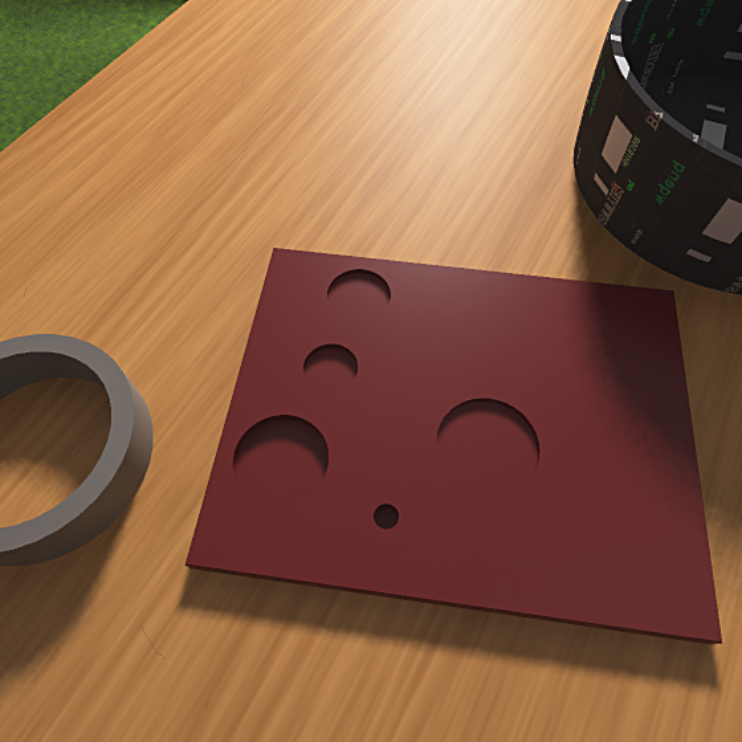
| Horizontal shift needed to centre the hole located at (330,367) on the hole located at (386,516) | 3 inches |
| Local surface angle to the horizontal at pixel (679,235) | 86° |
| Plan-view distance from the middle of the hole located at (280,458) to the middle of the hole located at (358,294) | 4 inches |
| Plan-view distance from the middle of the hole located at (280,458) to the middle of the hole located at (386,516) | 2 inches |
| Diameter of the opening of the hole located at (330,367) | 1 inch |
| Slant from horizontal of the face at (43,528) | 1° |
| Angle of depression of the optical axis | 62° |
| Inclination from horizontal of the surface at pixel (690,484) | 0° |
